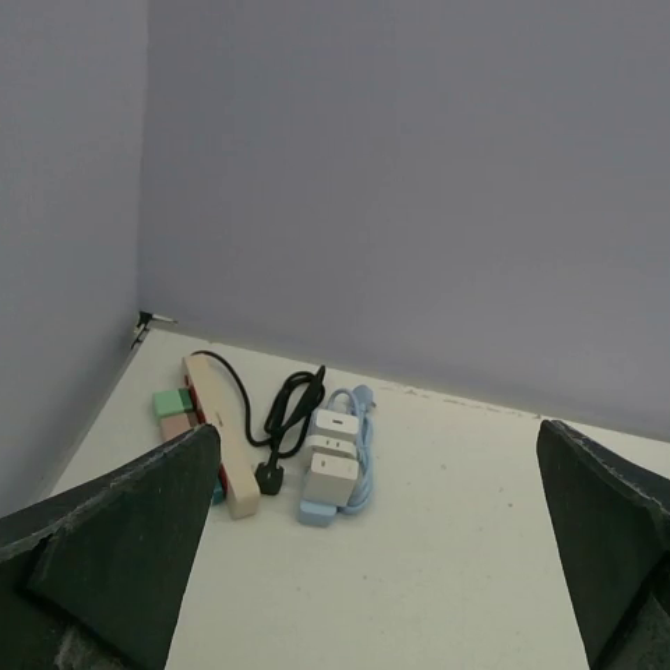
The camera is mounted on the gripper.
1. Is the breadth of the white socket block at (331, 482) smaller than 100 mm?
yep
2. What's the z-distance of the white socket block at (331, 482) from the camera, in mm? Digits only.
627
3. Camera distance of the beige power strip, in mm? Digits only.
611
